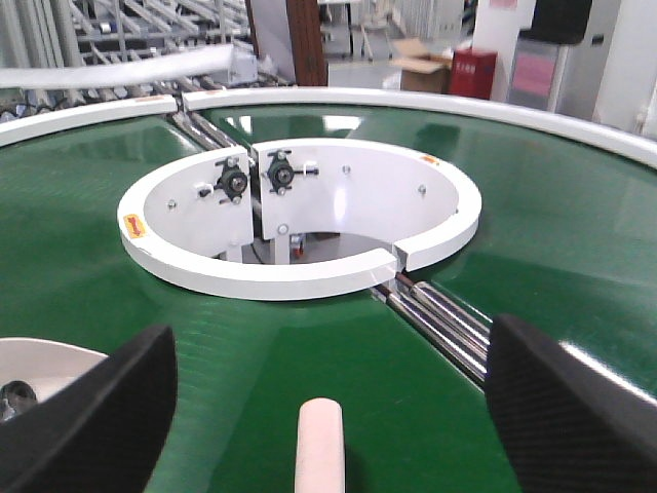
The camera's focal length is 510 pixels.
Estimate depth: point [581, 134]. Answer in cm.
About 134.1 centimetres.
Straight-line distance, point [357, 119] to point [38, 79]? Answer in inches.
About 47.9 inches.
